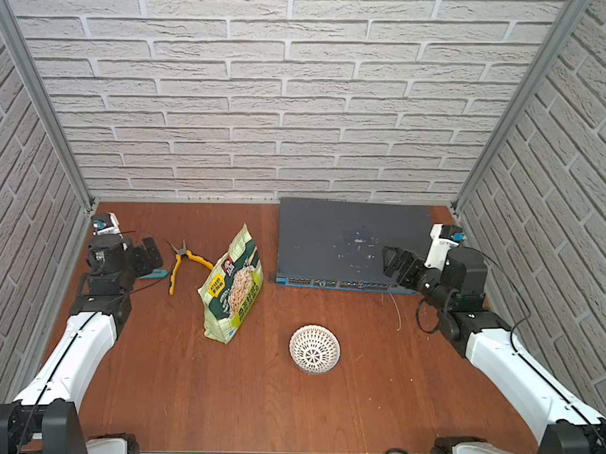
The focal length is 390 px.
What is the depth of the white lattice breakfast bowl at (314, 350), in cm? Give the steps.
Physical size ≈ 11.3 cm
Opposite edges: (297, 367), (332, 332)
Size in pixels = √((332 − 297)² + (367 − 332)²) = 49 px
Distance from the camera = focal length × physical size ÷ size in pixels = 390 × 11.3 ÷ 49 = 89.9 cm
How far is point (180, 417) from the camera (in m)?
0.833
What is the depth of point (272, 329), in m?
0.965
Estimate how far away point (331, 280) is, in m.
1.017
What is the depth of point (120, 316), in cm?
62.8
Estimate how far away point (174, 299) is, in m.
1.014
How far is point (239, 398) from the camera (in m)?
0.859
